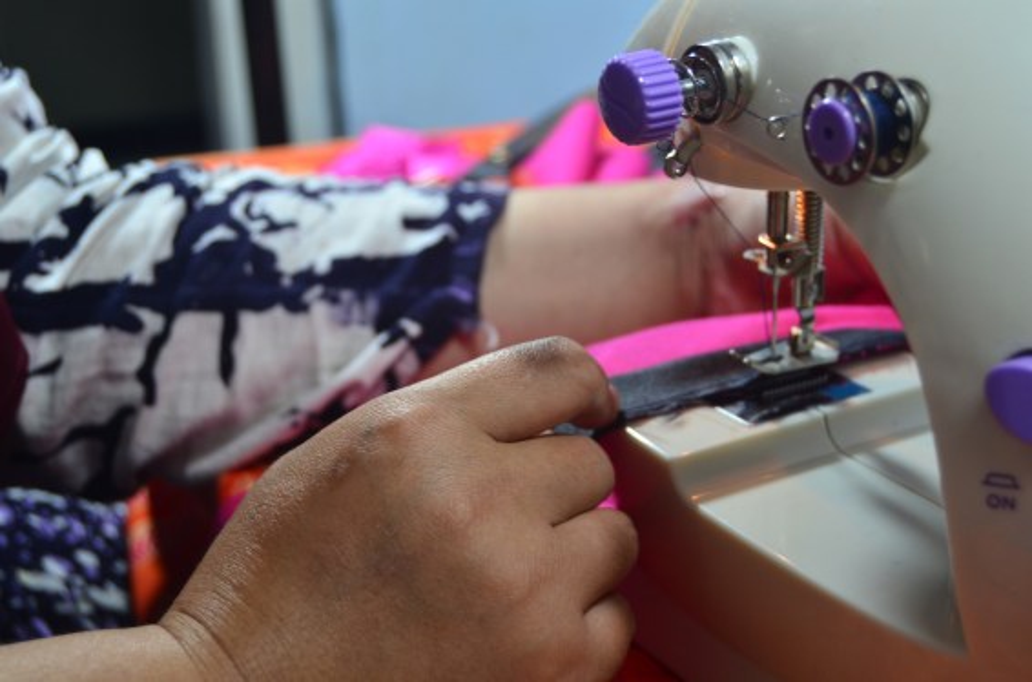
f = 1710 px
### Give me the range from the camera to the presser foot near column 790, row 358. In inches, please. Answer in a sentence.
Its depth is about 15.1 in.

### How far away from the viewer does pixel column 735, row 372 sit in inches? Tell me briefly.
Estimated at 15.1 in.

### Need depth of pixel column 414, row 500 from the camera. In inches, please. Tell me briefly.
12.8 in or so.

### For the log: distance between pixel column 730, row 586 and the presser foot near column 790, row 358 in inches? Tell me briefly.
About 2.4 in, straight-line.

